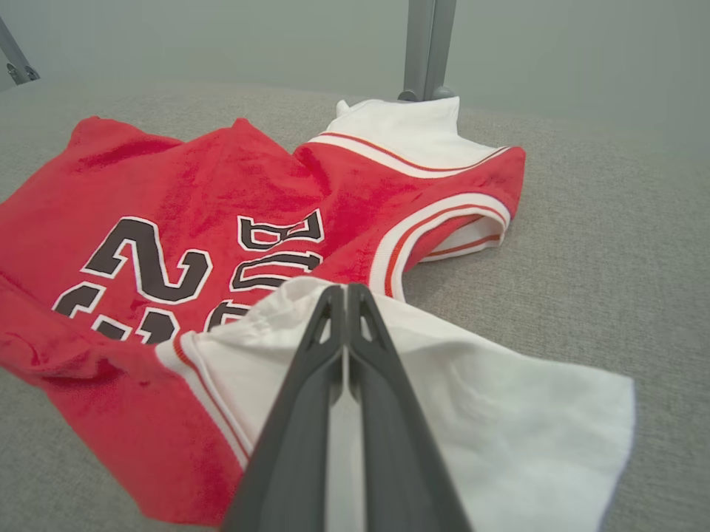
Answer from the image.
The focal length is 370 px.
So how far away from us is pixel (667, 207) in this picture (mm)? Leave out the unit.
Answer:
262
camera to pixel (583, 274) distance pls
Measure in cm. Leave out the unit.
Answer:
22.1
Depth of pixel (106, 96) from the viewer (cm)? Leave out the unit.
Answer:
39.9
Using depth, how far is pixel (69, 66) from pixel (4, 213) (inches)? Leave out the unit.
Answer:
33.4
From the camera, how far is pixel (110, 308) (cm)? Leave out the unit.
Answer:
19.8
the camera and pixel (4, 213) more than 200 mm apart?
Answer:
yes
